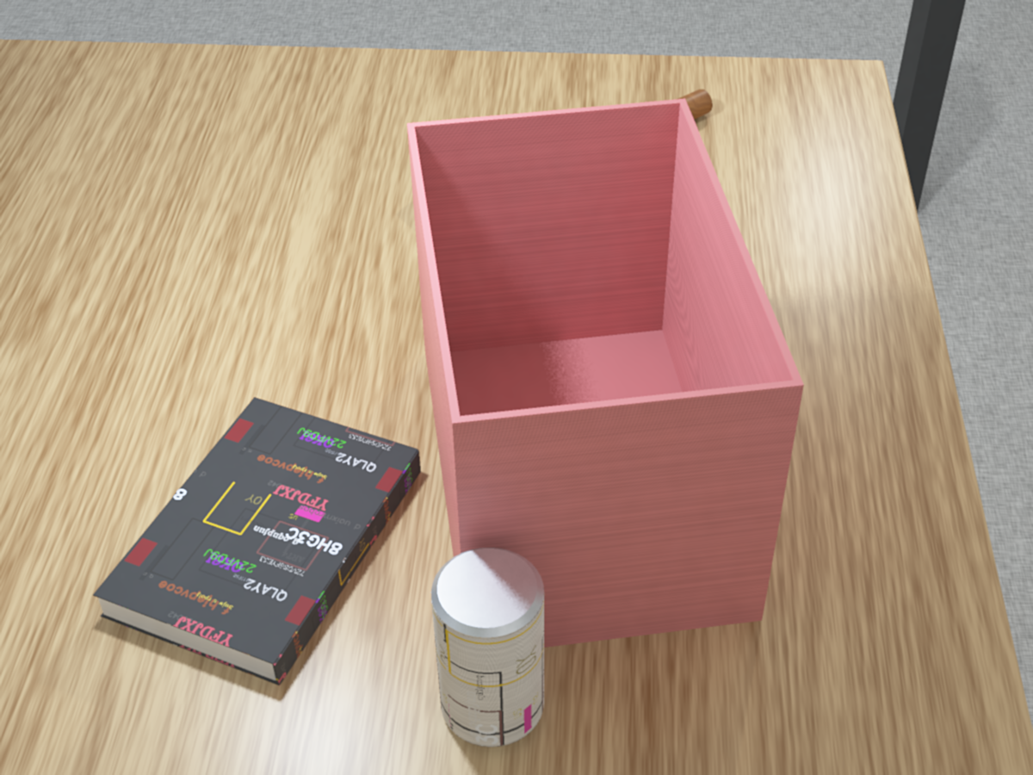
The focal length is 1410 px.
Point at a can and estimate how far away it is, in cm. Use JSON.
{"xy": [490, 645], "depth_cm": 80.4}
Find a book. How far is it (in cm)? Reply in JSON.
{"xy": [261, 539], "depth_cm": 97.5}
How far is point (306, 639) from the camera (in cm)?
93.6
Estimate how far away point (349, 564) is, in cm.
97.2
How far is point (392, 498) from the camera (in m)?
1.01
